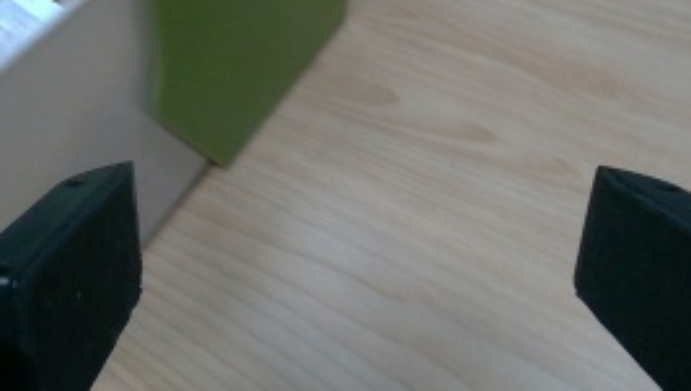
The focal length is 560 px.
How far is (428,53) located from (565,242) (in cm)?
12.1

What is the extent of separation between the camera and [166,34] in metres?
0.17

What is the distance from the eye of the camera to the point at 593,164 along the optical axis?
0.26 m

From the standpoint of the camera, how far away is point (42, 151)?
0.475ft

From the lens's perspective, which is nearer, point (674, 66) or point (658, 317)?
point (658, 317)

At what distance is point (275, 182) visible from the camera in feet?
0.80

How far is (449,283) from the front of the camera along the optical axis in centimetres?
22.4

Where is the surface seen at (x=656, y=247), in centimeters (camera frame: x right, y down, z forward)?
(4.3, 0.7, 8.2)

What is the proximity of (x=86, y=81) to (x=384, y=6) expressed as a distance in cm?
21.0

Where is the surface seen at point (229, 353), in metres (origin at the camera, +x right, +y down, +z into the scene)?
(-0.042, 0.057, 0.202)

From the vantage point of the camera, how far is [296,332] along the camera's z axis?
0.682ft

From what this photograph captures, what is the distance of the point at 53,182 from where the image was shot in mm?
154

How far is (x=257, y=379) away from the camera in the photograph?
19.8 cm

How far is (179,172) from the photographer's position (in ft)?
0.73

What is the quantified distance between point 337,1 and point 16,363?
0.841ft

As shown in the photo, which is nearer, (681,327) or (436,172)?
(681,327)

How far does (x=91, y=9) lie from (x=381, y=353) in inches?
5.80

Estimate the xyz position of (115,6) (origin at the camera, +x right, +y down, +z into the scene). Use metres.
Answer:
(-0.062, -0.051, 0.145)

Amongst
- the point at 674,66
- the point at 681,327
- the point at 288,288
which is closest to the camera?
the point at 681,327

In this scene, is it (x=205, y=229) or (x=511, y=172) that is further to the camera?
(x=511, y=172)

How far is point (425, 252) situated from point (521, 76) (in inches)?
4.67

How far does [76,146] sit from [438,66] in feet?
0.63

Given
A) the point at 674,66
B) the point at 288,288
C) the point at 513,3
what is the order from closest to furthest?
the point at 288,288, the point at 674,66, the point at 513,3
